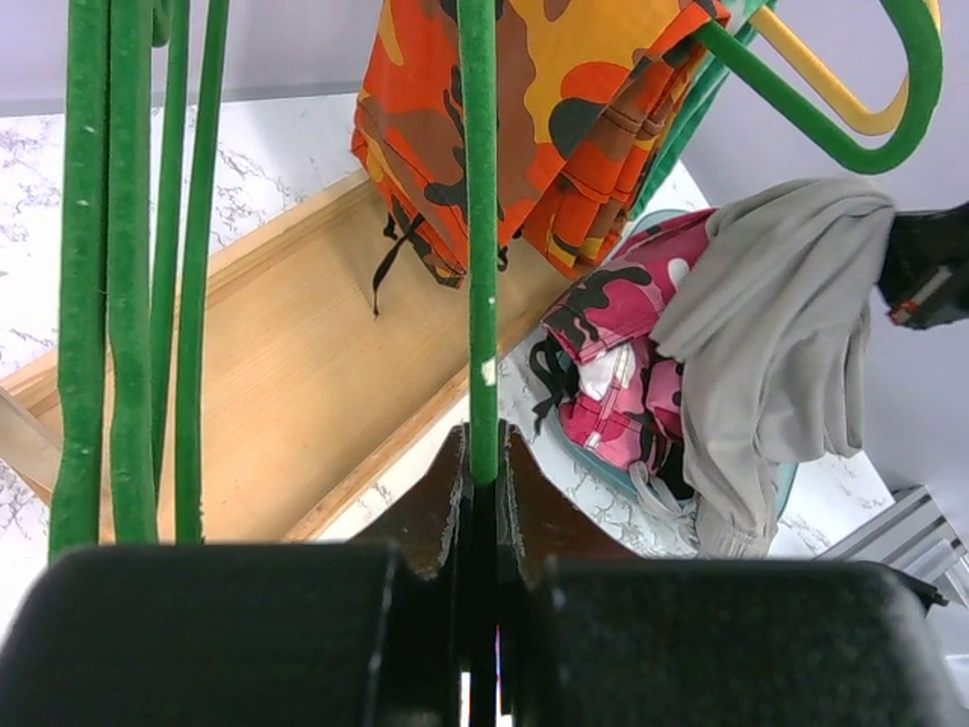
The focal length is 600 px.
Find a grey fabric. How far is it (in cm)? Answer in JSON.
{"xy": [765, 321], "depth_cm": 45.2}
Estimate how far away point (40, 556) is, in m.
0.427
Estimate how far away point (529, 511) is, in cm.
9.1
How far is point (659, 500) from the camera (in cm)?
50.2
